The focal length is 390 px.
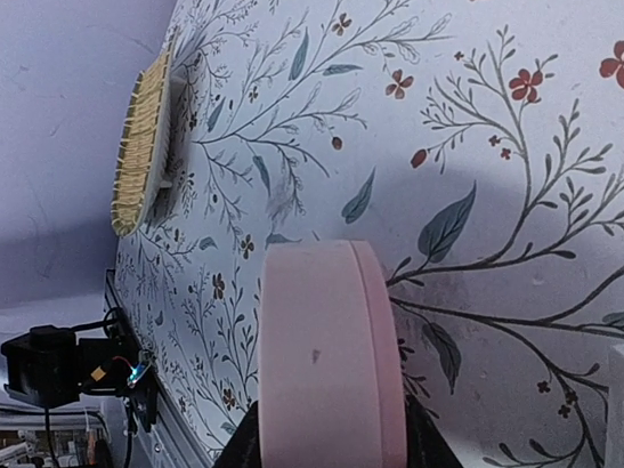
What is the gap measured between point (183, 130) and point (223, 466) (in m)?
0.340

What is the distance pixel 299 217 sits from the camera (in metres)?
0.198

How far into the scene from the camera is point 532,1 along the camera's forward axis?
0.349 ft

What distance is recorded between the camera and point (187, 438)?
294mm

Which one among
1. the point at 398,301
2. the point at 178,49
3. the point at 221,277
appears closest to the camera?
the point at 398,301

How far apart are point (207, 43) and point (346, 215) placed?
274mm

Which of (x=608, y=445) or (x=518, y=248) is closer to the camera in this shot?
(x=608, y=445)

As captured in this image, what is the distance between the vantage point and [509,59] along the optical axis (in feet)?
0.376

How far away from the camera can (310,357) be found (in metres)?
0.070

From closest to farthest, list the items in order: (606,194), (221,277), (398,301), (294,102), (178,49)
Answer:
(606,194) → (398,301) → (294,102) → (221,277) → (178,49)

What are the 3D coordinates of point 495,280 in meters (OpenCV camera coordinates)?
(0.059, 0.015, 0.116)

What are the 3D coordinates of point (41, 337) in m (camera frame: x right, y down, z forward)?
(-0.287, 0.112, 0.336)

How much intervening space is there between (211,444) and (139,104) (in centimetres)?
37.9

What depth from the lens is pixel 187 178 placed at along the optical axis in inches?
12.93

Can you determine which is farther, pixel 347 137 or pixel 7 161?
pixel 7 161

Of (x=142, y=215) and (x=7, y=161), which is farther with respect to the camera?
(x=7, y=161)

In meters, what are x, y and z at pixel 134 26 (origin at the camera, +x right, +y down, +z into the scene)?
(-0.289, -0.325, 0.516)

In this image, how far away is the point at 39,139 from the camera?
0.479 metres

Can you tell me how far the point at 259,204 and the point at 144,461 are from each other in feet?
1.259

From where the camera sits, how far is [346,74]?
0.181m

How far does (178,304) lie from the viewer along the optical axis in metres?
0.319

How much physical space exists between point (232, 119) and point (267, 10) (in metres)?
0.087

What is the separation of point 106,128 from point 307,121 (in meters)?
0.478
